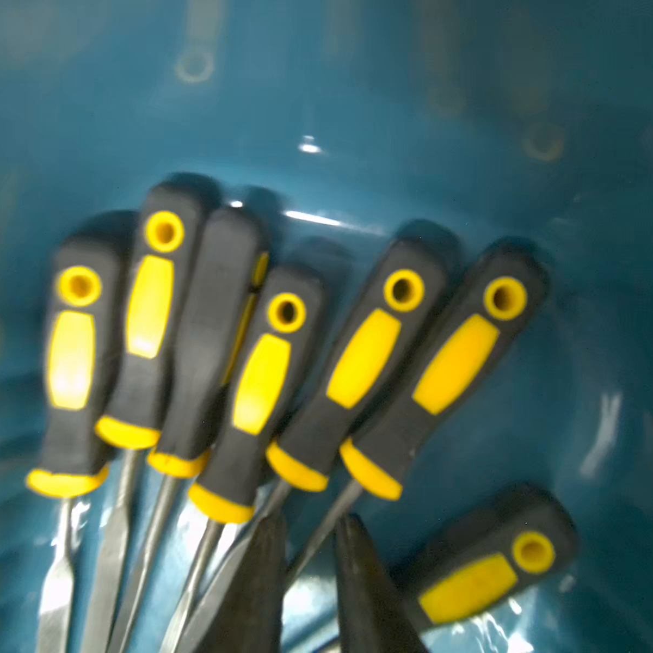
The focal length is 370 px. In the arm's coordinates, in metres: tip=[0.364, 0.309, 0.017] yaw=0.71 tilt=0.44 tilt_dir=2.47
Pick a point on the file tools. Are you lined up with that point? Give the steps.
File tools: at (263, 389)
Where the gripper would land: (312, 533)
Gap right in the image ≈ -0.011 m
Gap up in the image ≈ 0.037 m
Image right, in the arm's axes = (cos(yaw), sin(yaw)) = (cos(0.71), sin(0.71)) = (0.758, 0.652)
Image up, in the arm's axes = (-sin(yaw), cos(yaw)) = (-0.652, 0.758)
Move = gap right × image right + gap up × image up = -0.011 × (0.758, 0.652) + 0.037 × (-0.652, 0.758) = (-0.032, 0.021) m
Goal = tip + move = (0.364, 0.309) + (-0.032, 0.021) = (0.332, 0.330) m
Length of the move = √((-0.032)² + 0.021²) = 0.038 m
Lined up (within 0.02 m)? 0.038 ≥ 0.02, so no
